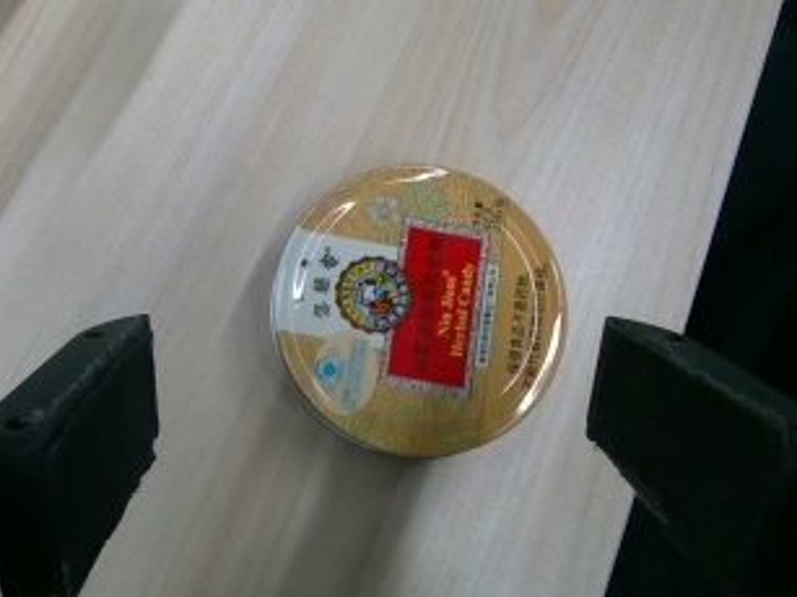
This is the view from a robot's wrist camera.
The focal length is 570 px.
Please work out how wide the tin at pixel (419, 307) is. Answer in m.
about 0.069 metres
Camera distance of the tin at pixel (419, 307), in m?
about 0.132 metres
